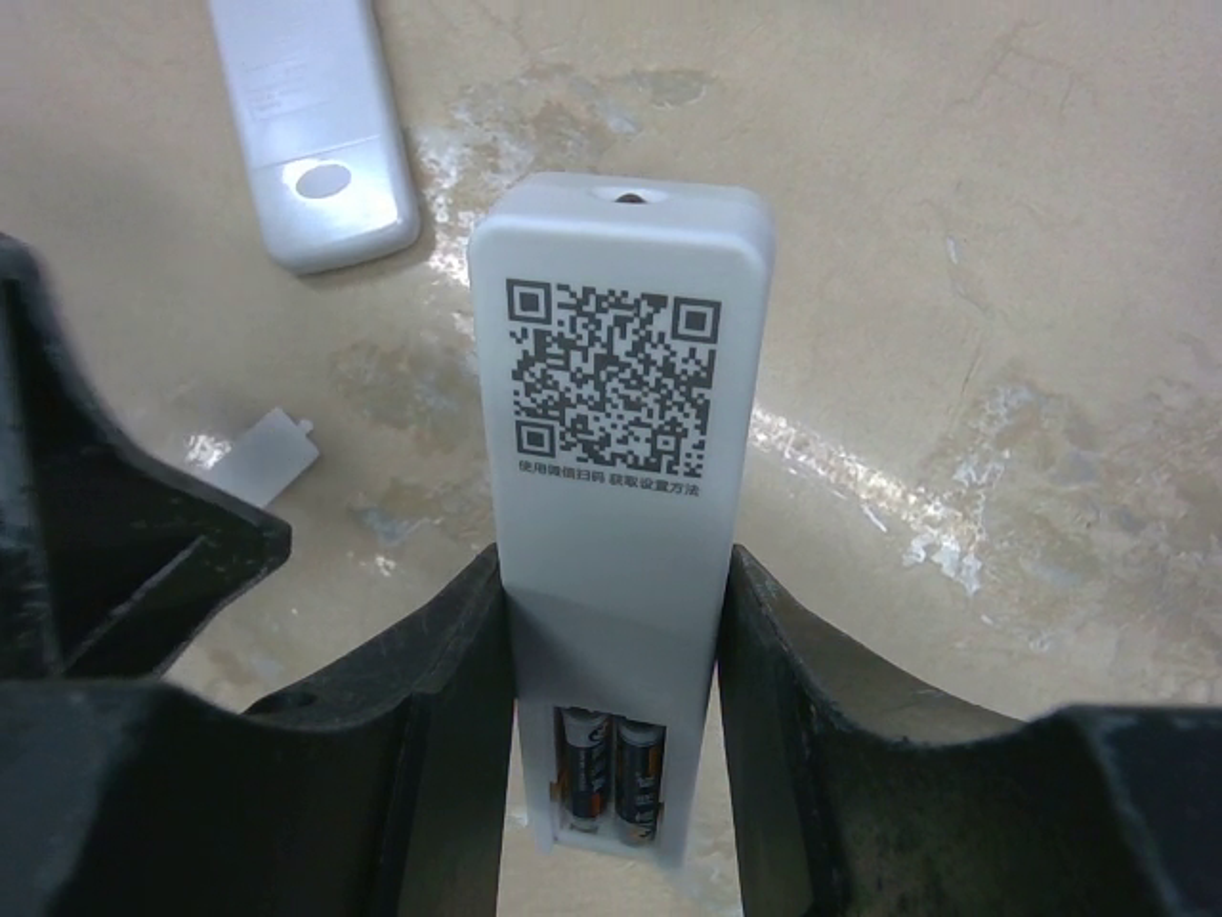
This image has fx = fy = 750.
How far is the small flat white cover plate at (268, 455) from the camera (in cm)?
28.4
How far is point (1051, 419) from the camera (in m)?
0.265
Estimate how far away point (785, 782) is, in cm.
7.5
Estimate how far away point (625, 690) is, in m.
0.127
